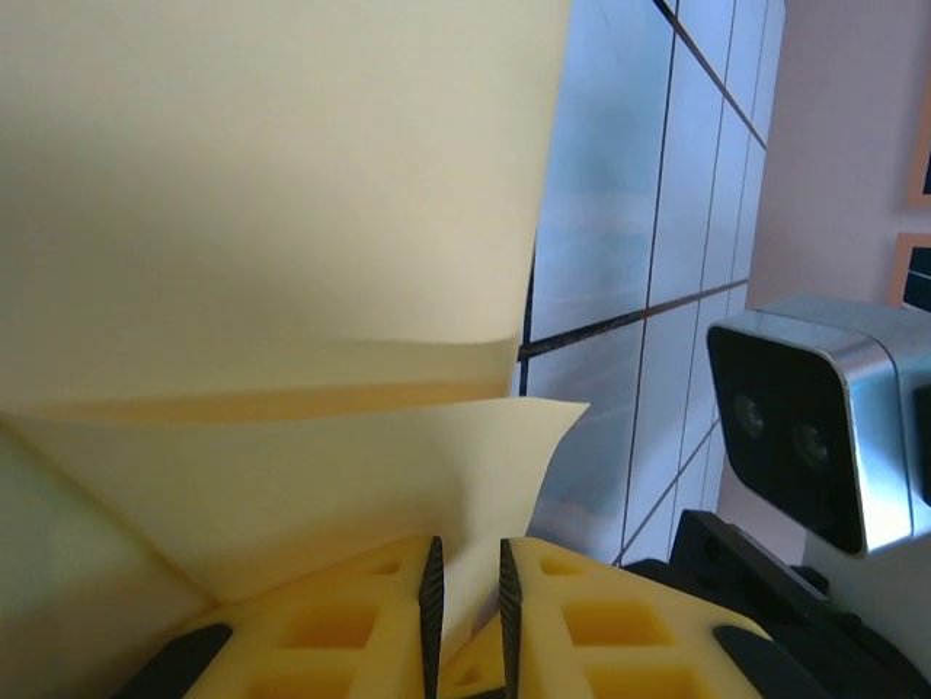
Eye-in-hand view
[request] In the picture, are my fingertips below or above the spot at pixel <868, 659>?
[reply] above
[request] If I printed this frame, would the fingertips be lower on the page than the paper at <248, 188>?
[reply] yes
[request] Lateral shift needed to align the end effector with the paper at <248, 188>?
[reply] 2.6 cm left
